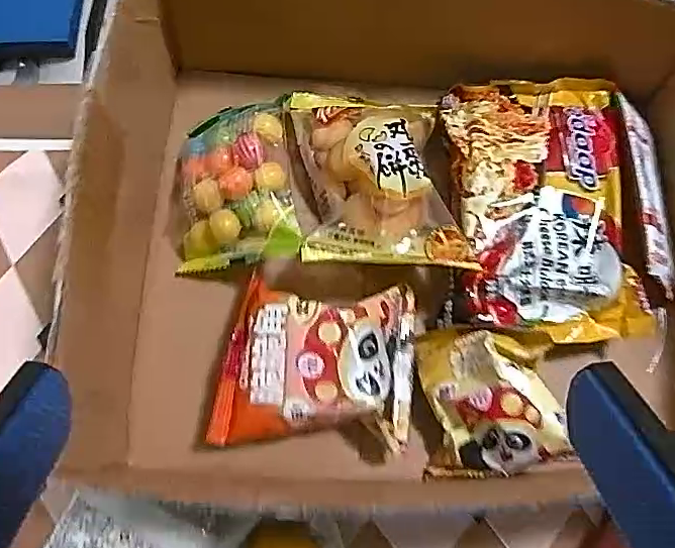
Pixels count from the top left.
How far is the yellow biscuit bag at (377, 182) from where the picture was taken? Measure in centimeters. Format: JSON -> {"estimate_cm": 29.6}
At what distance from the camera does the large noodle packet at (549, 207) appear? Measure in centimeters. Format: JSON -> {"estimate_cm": 31.2}
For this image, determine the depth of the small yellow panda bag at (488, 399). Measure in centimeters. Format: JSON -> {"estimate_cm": 28.1}
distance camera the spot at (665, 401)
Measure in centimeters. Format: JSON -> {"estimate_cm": 32.8}
